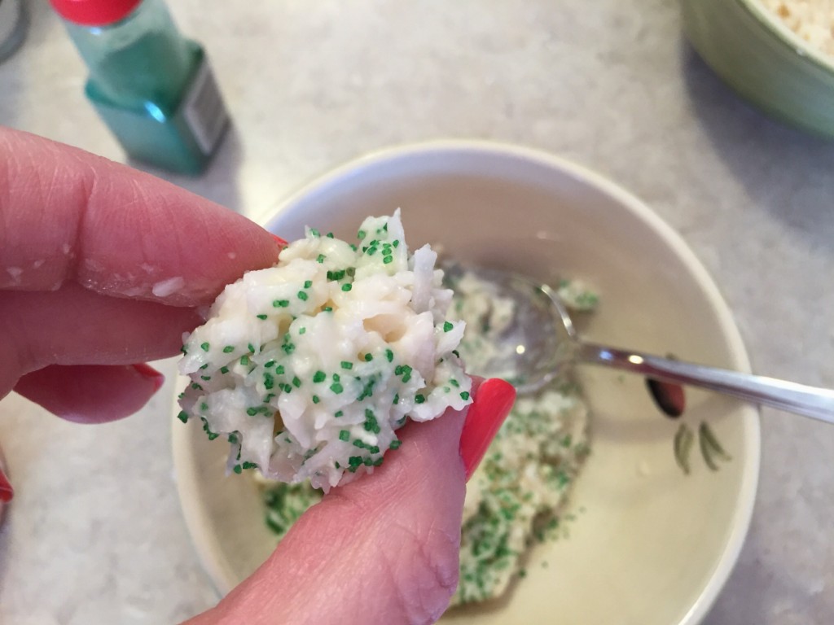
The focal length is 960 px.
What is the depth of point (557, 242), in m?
0.274
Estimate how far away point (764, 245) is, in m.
0.297
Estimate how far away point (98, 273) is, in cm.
20.6
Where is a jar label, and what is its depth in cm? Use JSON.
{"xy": [205, 109], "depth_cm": 29.8}
